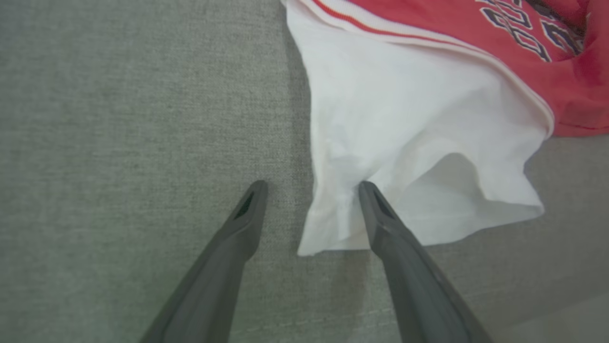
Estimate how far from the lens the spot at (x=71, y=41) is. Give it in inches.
Depth: 3.5 in.
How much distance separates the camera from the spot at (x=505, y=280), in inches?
It's about 4.7 in away.
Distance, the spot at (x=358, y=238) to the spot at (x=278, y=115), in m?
Looks like 0.065 m.
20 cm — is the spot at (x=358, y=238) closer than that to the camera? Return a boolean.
True
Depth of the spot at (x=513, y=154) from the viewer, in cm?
Approximately 11.2 cm.
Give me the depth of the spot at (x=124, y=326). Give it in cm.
Around 7.7 cm.
